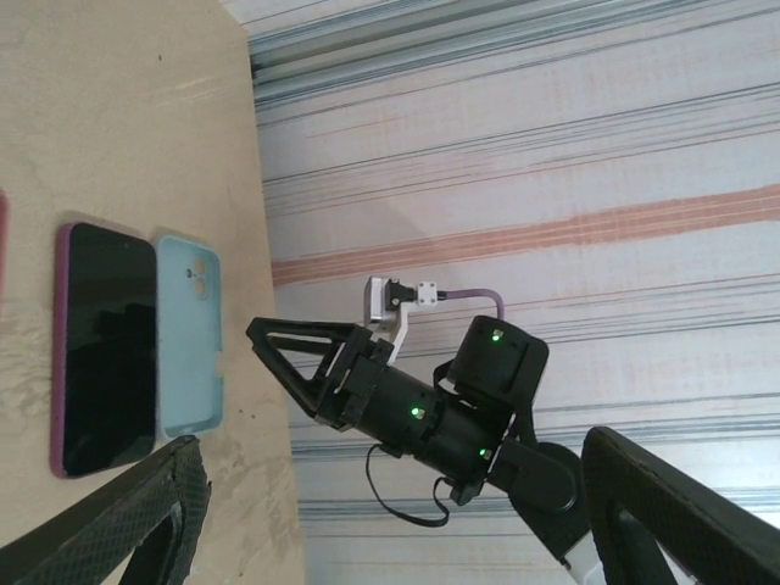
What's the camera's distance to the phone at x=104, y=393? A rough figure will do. 11 in.
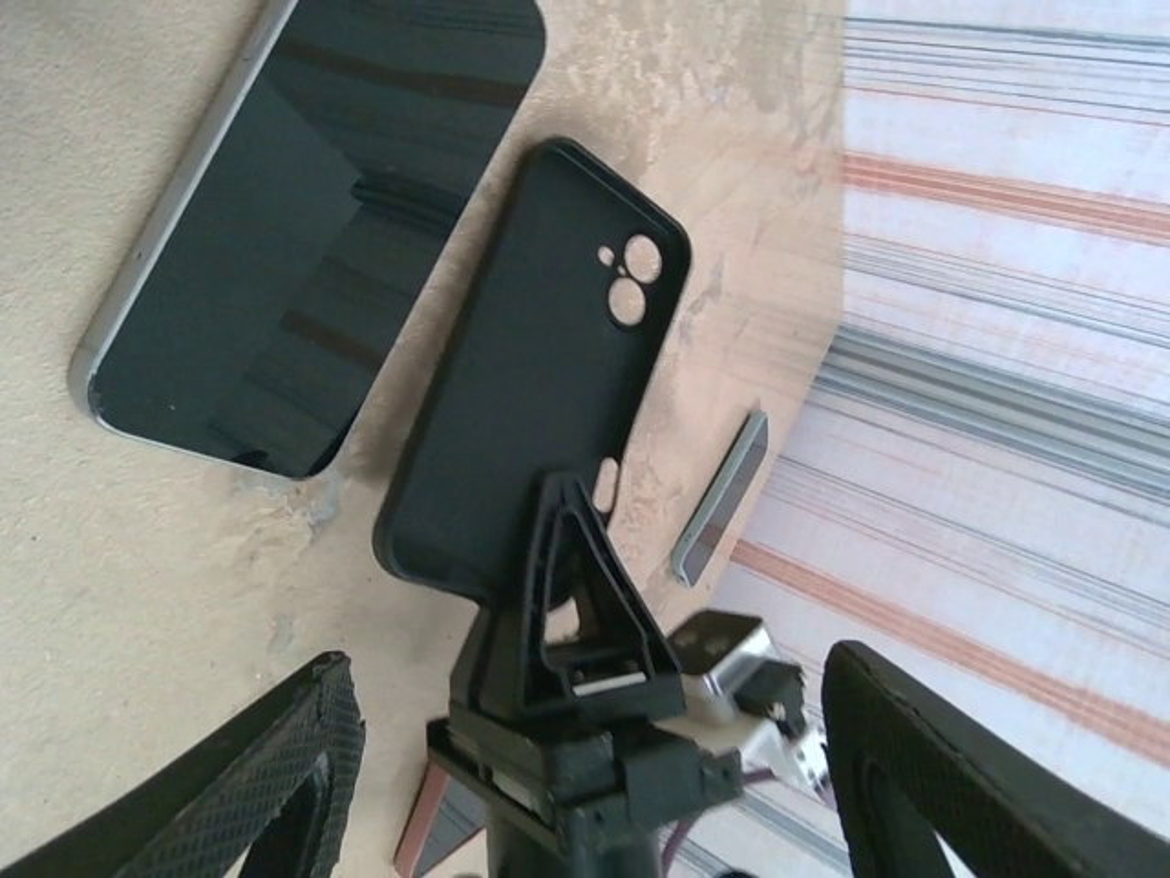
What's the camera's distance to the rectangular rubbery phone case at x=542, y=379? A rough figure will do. 9 in.
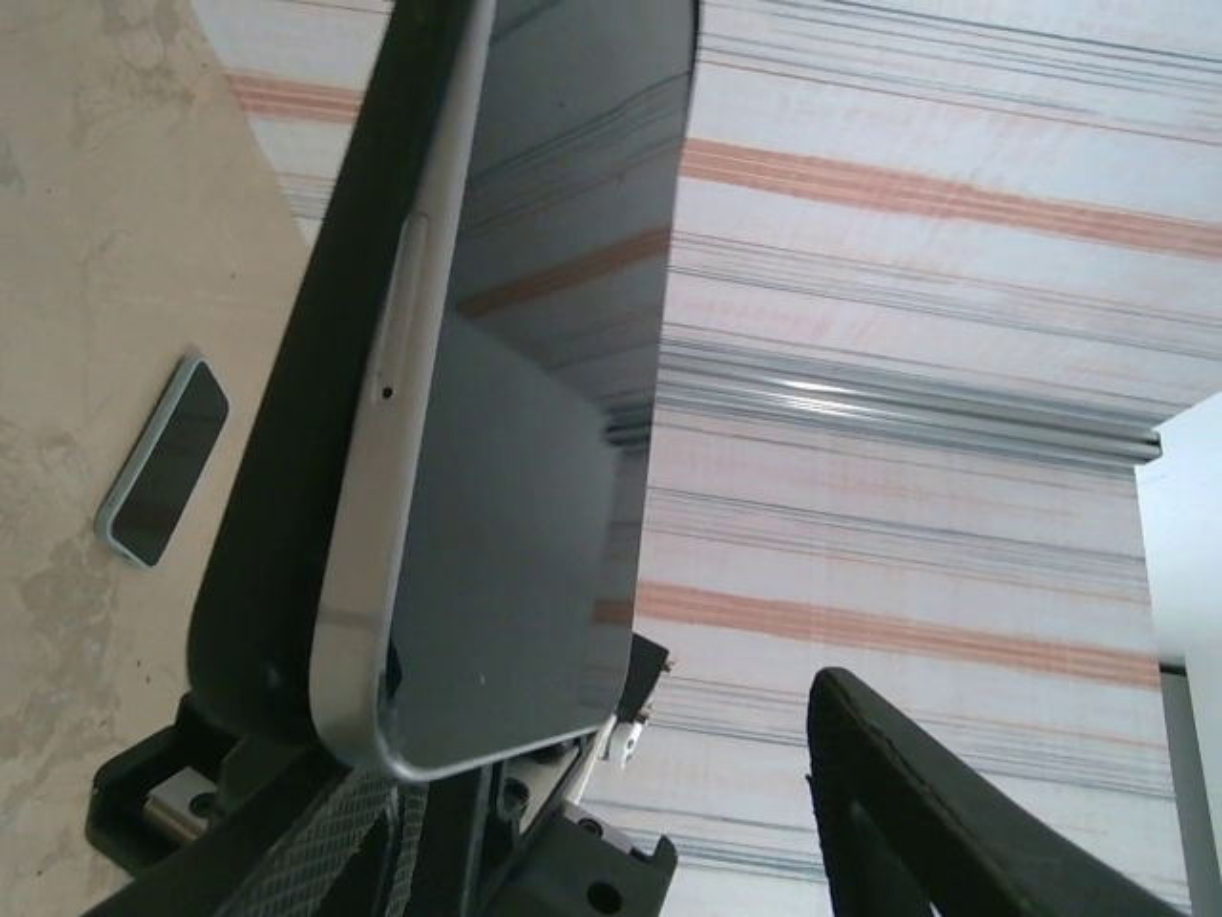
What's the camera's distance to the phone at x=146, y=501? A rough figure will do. 20 in.
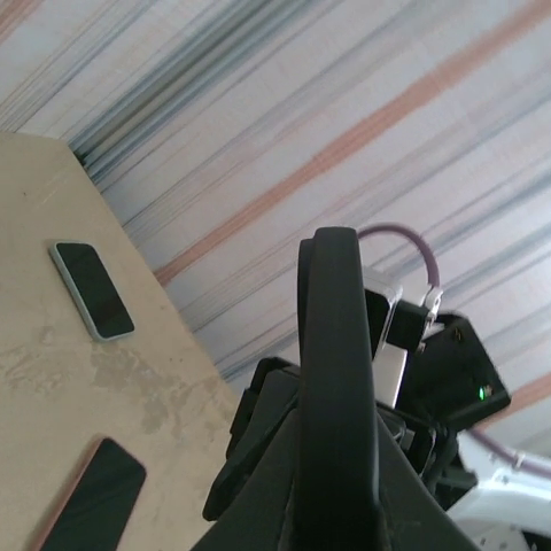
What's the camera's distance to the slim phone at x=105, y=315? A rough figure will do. 24 in.
